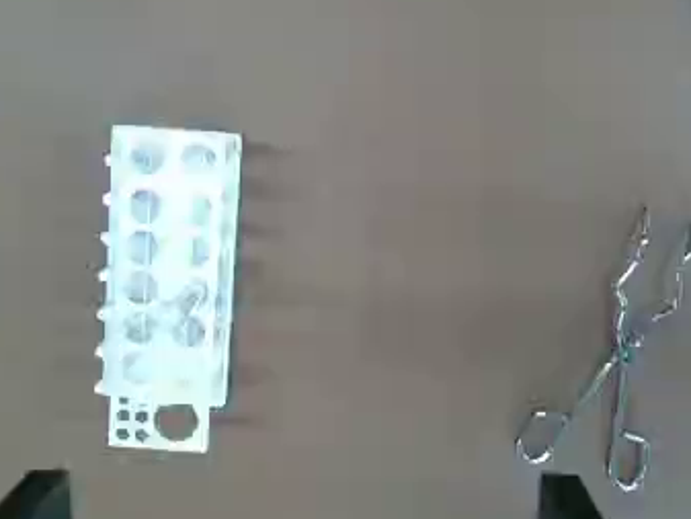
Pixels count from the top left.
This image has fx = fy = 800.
Depth reading at pixel (x=339, y=325)? 25.5 inches or so.
How far away from the viewer does pixel (x=458, y=101) sit? Somewhere near 24.3 inches.
How far away does pixel (x=167, y=191) sit from the point where this was shot? 20.9 inches or so.
I want to know how far pixel (x=292, y=257) is from the camera. Approximately 25.1 inches.
